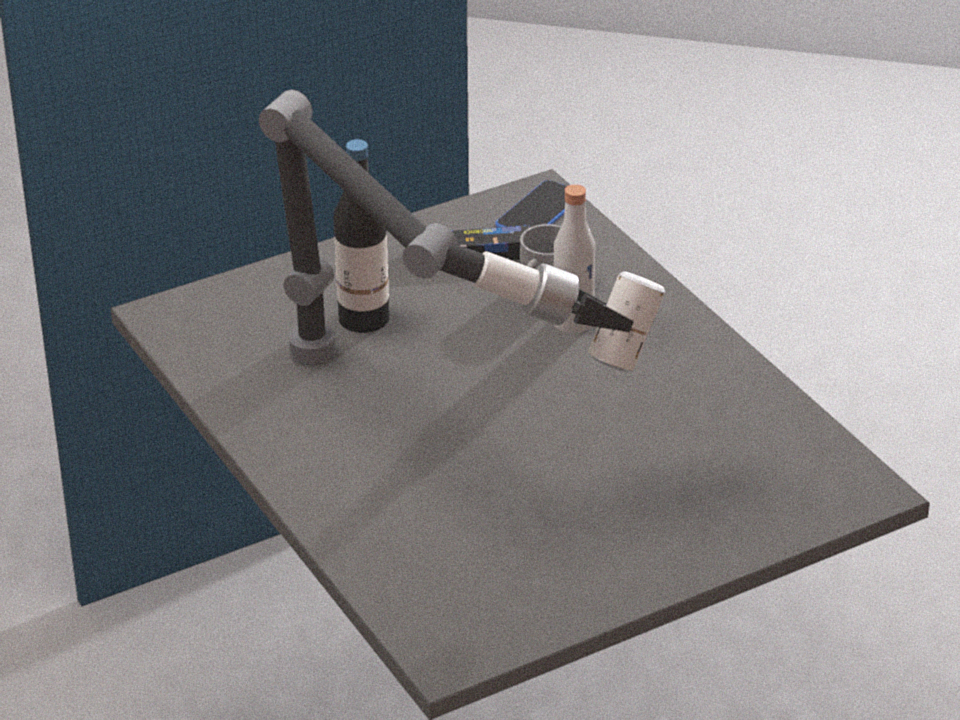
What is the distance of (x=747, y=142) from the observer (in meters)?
5.790

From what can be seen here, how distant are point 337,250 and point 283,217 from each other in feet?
1.968

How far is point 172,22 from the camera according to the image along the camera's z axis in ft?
13.142

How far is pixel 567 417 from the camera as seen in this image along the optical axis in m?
3.634

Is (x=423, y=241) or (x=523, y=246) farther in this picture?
(x=523, y=246)

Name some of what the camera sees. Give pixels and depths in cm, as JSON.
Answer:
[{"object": "bottle", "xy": [360, 260], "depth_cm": 372.5}, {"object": "can", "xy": [638, 309], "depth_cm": 340.6}]

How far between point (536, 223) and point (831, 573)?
3.260 ft

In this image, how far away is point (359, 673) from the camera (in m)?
4.405

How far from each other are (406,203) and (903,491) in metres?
1.260

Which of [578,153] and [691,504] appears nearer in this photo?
[691,504]

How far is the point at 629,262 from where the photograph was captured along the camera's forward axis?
12.947 ft

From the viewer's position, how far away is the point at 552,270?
3.386 m

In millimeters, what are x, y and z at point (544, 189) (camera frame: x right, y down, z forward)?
(103, -271, 4100)

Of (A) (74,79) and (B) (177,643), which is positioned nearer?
(A) (74,79)

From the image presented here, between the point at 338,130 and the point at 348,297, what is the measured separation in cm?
59.1

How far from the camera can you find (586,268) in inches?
147.06

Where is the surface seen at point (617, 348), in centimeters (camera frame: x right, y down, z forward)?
(18.2, -1.5, 341.3)

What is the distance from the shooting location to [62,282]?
4158mm
